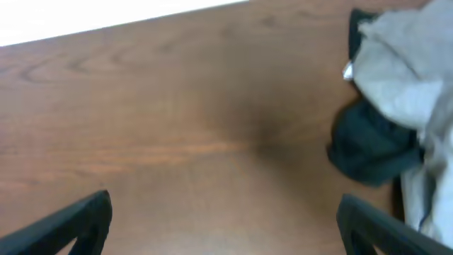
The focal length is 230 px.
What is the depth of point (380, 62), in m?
0.355
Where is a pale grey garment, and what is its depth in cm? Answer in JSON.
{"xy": [403, 71], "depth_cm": 33.2}
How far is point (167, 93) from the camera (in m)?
0.431
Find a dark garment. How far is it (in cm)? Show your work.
Pixel: (368, 152)
Endpoints: (352, 179), (390, 121)
Size in the image = sqrt((390 - 352)^2 + (179 - 121)^2) = 69 px
Actual size: about 9.9 cm
Depth = focal length * actual size / size in the image = 230 * 9.9 / 69 = 33.0 cm
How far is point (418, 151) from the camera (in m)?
0.285
